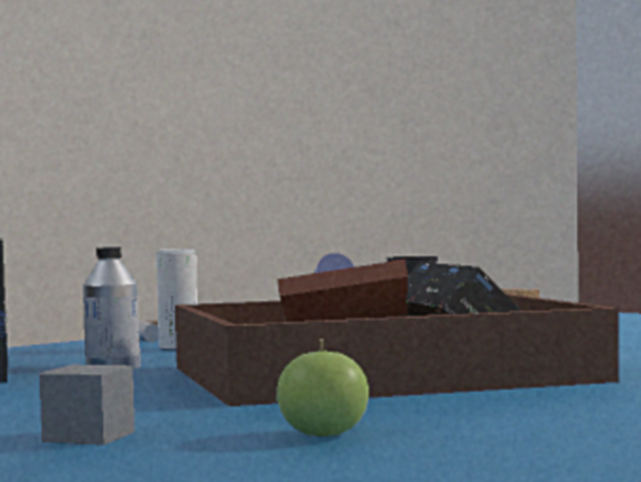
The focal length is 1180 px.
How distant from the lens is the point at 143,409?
3.517 feet

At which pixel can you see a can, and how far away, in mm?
(173, 290), 1539 mm

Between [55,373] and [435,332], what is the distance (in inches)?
15.31

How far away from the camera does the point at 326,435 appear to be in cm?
91.3

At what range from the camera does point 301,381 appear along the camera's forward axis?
899mm

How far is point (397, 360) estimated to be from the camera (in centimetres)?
112.4

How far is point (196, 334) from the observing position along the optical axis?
1.23 m

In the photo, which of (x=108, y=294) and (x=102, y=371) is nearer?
(x=102, y=371)

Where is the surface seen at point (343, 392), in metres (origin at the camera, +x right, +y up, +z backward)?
(0.017, -0.116, -0.896)

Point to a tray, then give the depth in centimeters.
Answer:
(346,292), 124.2 centimeters

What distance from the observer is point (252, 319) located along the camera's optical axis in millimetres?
1381

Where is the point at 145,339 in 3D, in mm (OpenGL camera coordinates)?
(-249, -140, -1663)

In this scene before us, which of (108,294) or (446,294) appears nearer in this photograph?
(446,294)

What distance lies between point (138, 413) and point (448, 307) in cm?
36.5

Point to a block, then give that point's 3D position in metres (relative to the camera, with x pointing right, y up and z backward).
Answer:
[87, 403], at (-0.182, -0.127, -0.905)

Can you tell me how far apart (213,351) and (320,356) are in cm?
25.4

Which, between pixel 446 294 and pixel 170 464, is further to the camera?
pixel 446 294

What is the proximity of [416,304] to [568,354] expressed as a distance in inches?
7.99

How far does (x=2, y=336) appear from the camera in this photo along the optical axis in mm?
1262

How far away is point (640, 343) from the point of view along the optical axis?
5.036ft

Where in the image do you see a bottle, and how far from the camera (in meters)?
[111, 311], 1.354 meters
